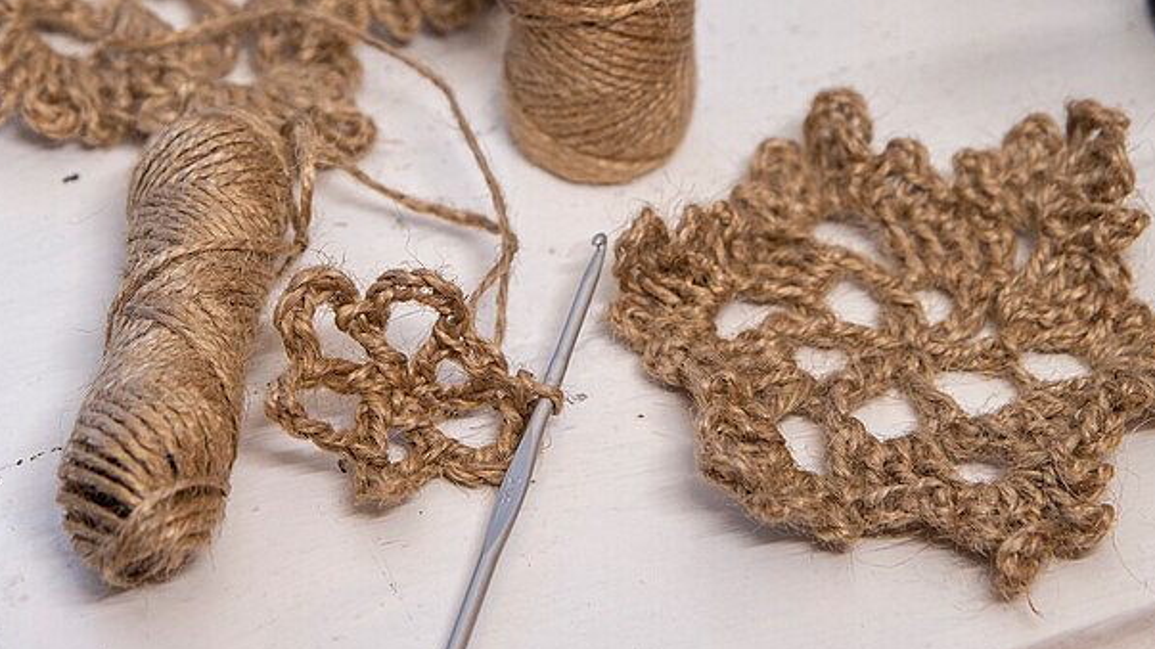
What's the distance from my viewpoint to the crocheted doily @ (922, 335)?
Answer:
57.6 centimeters
What's the distance from my viewpoint to the spool of jute twine @ (215, 313)?
Answer:
55.2 centimeters
What's the distance from my viewpoint to point (611, 450)?
Answer:
56.9 centimeters
What's the distance from my viewpoint to point (1021, 263)?
Answer:
59.5 centimeters
What's the distance from my viewpoint to point (753, 223)?
Answer:
59.3 centimeters
